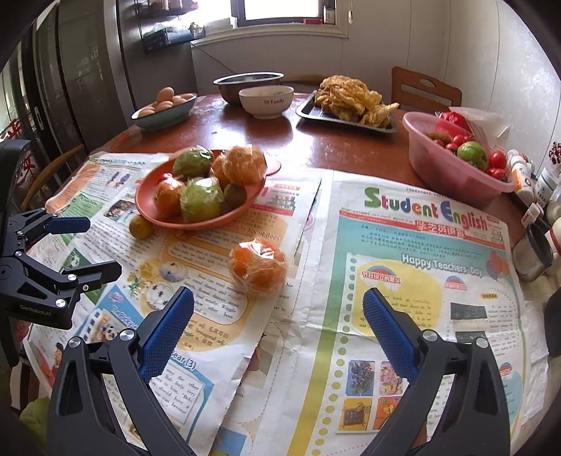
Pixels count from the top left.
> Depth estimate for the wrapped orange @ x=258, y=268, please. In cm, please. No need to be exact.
The depth is 14 cm.
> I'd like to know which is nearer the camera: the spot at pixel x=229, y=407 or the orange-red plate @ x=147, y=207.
Looks like the spot at pixel x=229, y=407.
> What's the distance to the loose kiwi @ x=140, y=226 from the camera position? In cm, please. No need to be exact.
Its depth is about 18 cm.
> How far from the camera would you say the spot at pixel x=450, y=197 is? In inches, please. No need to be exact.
Somewhere near 8 in.
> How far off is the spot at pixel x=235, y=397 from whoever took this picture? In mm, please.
The spot at pixel x=235, y=397 sits about 108 mm away.
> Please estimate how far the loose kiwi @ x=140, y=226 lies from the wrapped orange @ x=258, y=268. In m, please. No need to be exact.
Approximately 0.14 m.
